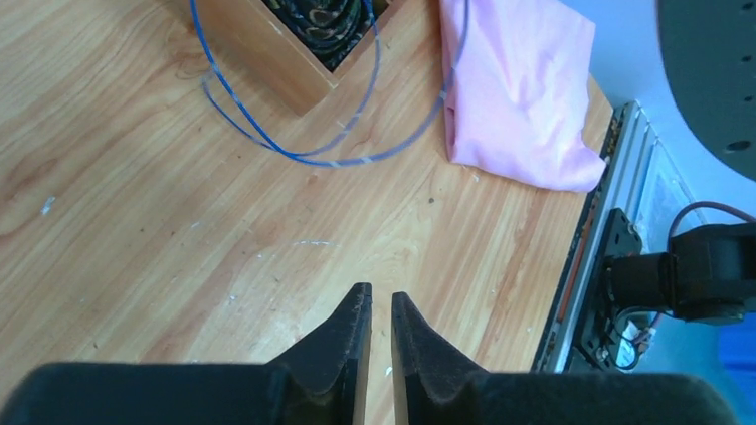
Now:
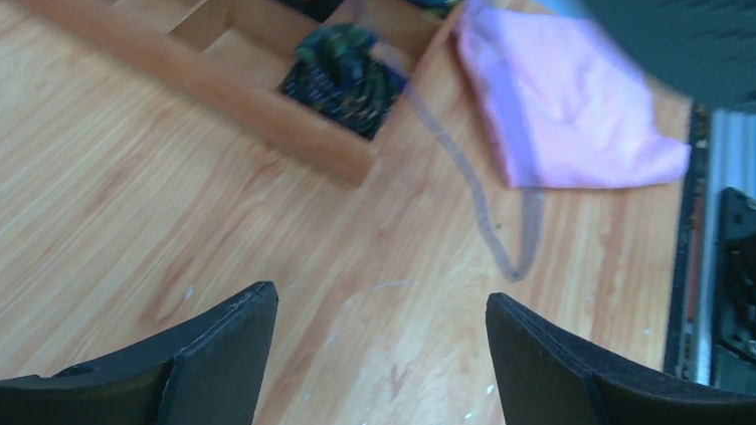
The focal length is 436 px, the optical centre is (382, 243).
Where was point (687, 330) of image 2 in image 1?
[554, 328]
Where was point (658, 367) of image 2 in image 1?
[530, 361]
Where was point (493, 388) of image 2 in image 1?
[390, 370]
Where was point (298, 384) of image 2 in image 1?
[184, 345]
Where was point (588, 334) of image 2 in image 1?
[483, 325]
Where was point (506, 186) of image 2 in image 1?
[448, 158]
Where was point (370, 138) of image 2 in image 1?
[331, 66]
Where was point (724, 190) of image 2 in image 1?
[613, 209]
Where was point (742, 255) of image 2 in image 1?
[613, 273]
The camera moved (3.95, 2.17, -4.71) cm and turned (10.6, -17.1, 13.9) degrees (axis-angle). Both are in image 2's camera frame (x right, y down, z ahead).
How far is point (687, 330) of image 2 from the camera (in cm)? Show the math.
Match in image 1: (554, 328)
Lens distortion: small
Corrected for the turn = (554, 328) rotated by (-10.6, 17.1, -13.9) degrees = (777, 368)
Parallax in x = 777 - 687 = 90 px
Pixels from centre = 777 - 382 = 395 px
Depth = (focal length * move right - pixels from centre * move ahead) / parallax = (436 * 3.95 - 395 * (-4.71)) / 90 = (1722.2 - (-1860.45)) / 90 = 3582.65 / 90 = 39.8 cm
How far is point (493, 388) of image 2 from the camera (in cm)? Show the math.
Match in image 1: (390, 370)
Lens distortion: small
Corrected for the turn = (390, 370) rotated by (-10.6, 17.1, -13.9) degrees = (577, 452)
Parallax in x = 577 - 493 = 84 px
Pixels from centre = 577 - 382 = 195 px
Depth = (focal length * move right - pixels from centre * move ahead) / parallax = (436 * 3.95 - 195 * (-4.71)) / 84 = (1722.2 - (-918.45)) / 84 = 2640.65 / 84 = 31.4 cm
